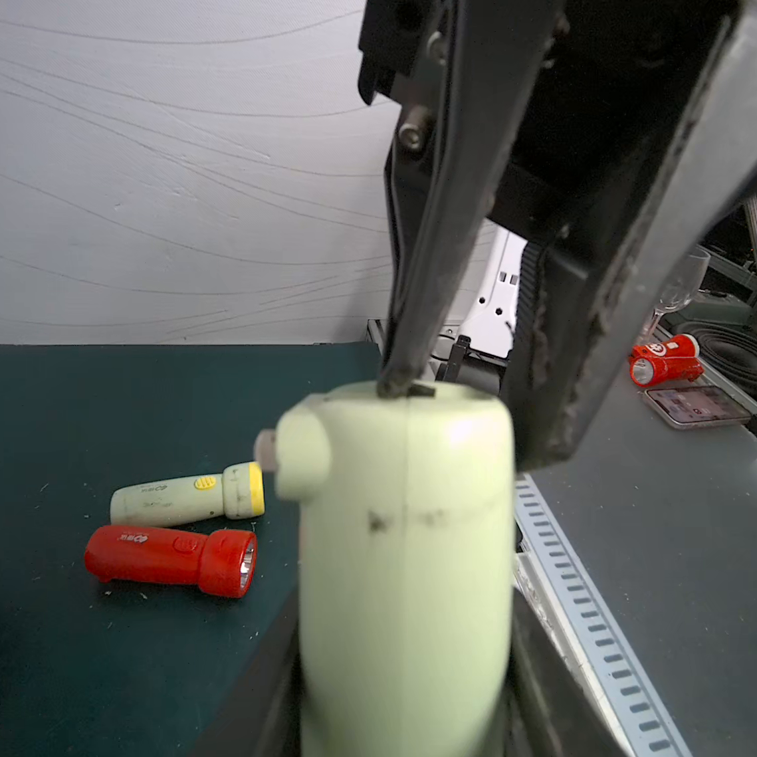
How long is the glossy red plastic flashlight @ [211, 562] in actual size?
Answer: approx. 12.5cm
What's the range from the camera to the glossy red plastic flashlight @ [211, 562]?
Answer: approx. 34.0cm
